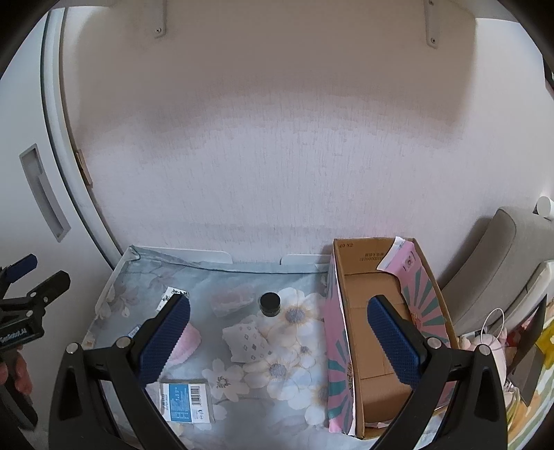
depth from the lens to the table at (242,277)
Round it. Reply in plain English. Maybe 41 centimeters.
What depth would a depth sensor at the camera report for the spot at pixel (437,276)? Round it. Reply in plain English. Roughly 48 centimeters from the viewpoint.
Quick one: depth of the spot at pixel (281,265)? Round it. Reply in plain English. Roughly 43 centimeters.
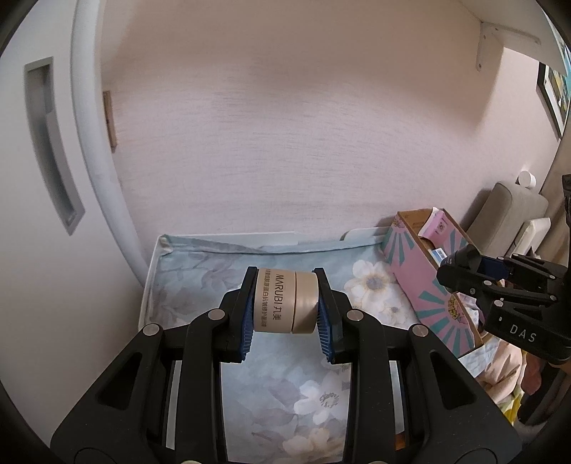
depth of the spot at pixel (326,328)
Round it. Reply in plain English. Maybe 8 centimeters.
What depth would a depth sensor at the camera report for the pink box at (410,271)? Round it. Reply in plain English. Roughly 39 centimeters from the viewpoint.
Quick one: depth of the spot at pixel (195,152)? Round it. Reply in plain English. Roughly 26 centimeters.
